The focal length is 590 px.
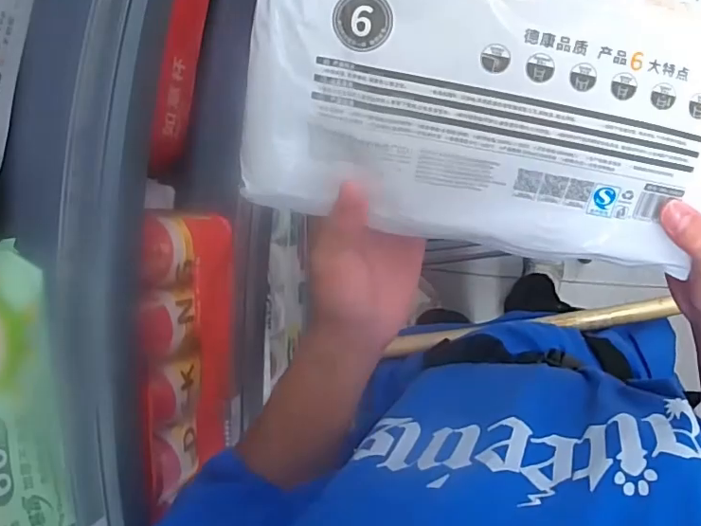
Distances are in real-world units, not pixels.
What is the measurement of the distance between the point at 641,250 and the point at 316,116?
0.198m

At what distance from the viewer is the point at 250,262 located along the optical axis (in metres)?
0.671

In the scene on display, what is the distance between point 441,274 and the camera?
68.36 inches

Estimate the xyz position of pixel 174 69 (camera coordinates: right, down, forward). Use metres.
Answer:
(-0.205, -0.210, 0.615)

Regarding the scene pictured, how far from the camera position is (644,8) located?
0.770 ft

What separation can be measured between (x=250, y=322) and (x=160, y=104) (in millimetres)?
269

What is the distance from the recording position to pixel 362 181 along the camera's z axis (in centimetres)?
30.9

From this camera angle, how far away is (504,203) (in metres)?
0.303

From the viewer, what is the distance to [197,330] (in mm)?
592

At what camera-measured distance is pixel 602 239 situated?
307 millimetres

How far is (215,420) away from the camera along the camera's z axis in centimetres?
63.1

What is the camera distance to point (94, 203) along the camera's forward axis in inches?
14.73

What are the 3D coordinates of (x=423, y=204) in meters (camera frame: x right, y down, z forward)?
(0.039, -0.031, 0.311)

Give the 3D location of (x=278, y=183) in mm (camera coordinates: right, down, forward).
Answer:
(-41, -43, 322)
